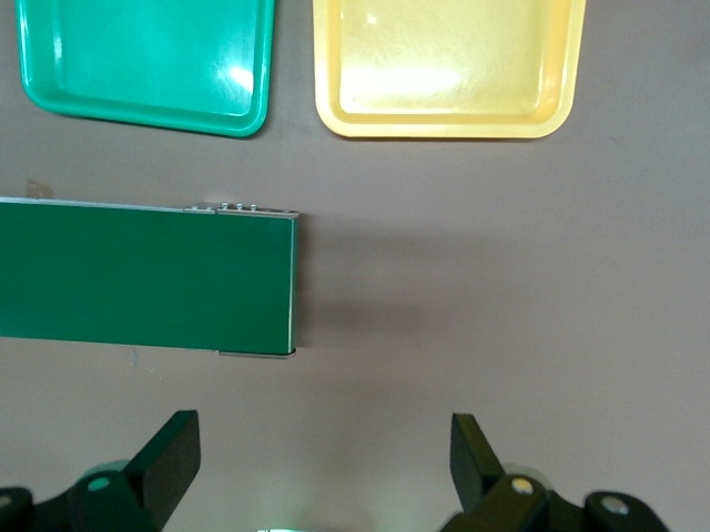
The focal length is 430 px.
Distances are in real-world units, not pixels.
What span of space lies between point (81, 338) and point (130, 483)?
1.386 feet

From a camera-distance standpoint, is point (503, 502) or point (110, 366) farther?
point (110, 366)

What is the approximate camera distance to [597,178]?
48.3cm

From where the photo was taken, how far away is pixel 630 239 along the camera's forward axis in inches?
19.70

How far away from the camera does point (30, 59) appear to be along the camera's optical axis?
437mm

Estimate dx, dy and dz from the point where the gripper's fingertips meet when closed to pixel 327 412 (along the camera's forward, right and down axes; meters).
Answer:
(0.399, -0.028, 0.131)

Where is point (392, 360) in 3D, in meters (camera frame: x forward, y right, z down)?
(0.543, 0.043, 0.118)

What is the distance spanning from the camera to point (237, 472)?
1.935ft

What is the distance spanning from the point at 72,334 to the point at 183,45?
330 millimetres

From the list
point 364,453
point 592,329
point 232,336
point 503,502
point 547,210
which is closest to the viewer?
point 503,502

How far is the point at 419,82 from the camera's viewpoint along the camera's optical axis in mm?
458

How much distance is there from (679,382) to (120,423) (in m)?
0.736

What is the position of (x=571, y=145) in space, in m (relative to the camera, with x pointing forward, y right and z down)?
(0.474, 0.238, -0.136)

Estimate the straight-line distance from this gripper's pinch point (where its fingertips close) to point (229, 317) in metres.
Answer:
0.317

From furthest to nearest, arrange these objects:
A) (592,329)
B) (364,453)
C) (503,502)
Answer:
1. (364,453)
2. (592,329)
3. (503,502)

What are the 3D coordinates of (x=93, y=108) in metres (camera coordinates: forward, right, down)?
(0.448, -0.278, -0.169)

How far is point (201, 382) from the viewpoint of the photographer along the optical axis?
1.817 ft

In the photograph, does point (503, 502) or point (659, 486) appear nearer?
point (503, 502)

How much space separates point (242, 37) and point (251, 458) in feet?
1.711

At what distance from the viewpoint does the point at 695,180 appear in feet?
1.582

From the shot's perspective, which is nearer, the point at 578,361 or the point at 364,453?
the point at 578,361

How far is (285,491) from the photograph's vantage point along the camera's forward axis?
1.958 feet

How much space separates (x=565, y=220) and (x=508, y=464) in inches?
13.30

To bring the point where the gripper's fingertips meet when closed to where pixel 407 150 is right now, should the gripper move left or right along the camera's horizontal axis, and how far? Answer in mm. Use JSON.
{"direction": "right", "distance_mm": 66}

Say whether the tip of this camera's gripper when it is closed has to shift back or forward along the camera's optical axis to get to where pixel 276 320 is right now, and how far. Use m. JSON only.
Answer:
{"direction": "forward", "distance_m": 0.294}

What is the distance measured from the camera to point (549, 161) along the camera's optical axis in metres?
0.478

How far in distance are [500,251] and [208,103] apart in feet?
1.212
